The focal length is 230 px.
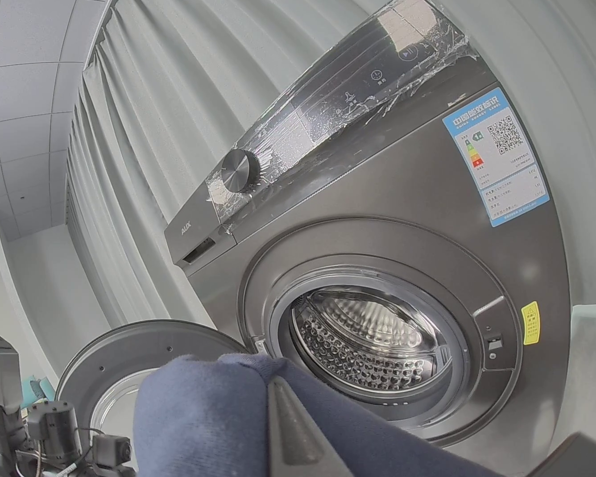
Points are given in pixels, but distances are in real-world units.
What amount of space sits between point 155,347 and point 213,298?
0.511 ft

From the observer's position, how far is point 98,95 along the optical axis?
1221 millimetres

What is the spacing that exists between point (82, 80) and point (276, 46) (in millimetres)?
2005

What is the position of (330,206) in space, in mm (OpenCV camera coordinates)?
(38, -36, 270)

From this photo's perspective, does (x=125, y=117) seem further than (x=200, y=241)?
Yes

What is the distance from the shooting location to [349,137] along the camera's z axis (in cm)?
23.2

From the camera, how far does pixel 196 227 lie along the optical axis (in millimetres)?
388

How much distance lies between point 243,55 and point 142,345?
110.3 centimetres

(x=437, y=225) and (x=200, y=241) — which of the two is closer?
(x=437, y=225)

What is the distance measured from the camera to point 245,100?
831 mm

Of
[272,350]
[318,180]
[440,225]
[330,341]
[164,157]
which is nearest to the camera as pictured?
[440,225]

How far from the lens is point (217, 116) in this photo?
0.915 metres

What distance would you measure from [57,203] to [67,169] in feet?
2.854

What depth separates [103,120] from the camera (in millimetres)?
1245

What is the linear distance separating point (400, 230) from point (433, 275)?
6.4 cm

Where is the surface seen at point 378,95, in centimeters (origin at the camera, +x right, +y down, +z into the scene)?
(8.0, -13.4, 20.0)

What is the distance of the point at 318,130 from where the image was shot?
0.239 meters

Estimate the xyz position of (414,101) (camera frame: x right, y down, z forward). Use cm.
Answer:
(11.2, -12.7, 19.3)

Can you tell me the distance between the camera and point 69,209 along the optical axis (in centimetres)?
250.0

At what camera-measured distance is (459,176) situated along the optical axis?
19.9 cm

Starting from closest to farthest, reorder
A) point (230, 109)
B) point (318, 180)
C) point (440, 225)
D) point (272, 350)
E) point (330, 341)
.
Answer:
point (440, 225) → point (318, 180) → point (272, 350) → point (330, 341) → point (230, 109)

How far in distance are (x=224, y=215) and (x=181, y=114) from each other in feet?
3.297
